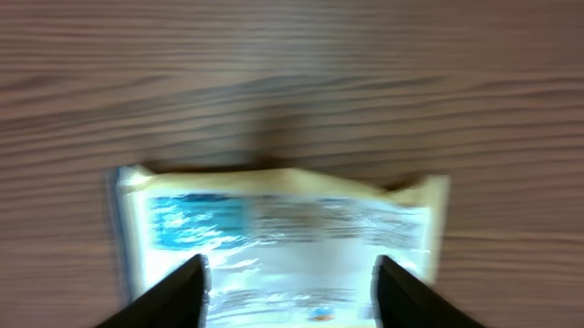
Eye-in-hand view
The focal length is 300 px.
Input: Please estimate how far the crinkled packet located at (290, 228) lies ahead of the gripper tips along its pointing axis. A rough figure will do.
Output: The crinkled packet located at (290, 228) is 4 inches ahead.
